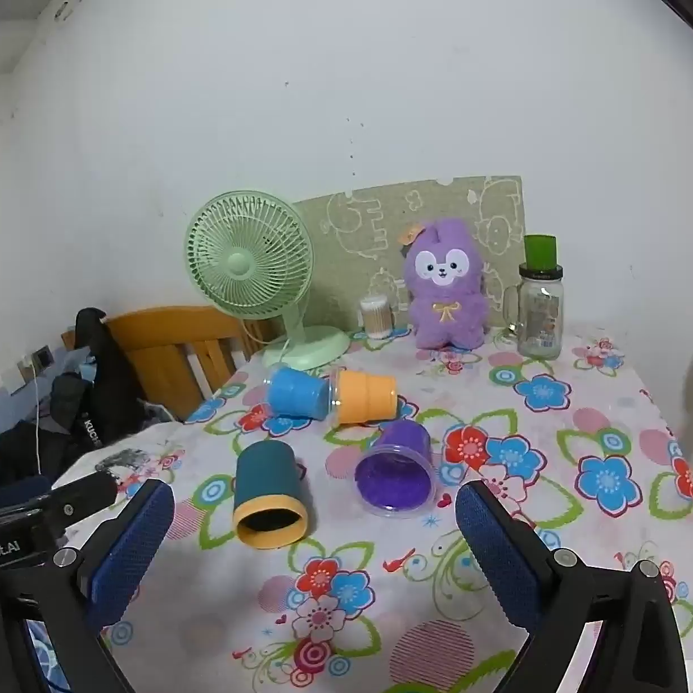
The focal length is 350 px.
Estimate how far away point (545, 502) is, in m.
0.255
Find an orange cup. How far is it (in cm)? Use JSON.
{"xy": [361, 397], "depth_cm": 40.3}
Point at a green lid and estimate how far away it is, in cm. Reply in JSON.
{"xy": [540, 244], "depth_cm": 38.6}
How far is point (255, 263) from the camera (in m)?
0.491
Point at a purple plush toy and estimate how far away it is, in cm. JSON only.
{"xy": [443, 268], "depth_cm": 51.4}
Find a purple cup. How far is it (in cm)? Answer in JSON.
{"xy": [396, 473], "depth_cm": 33.0}
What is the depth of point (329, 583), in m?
0.253
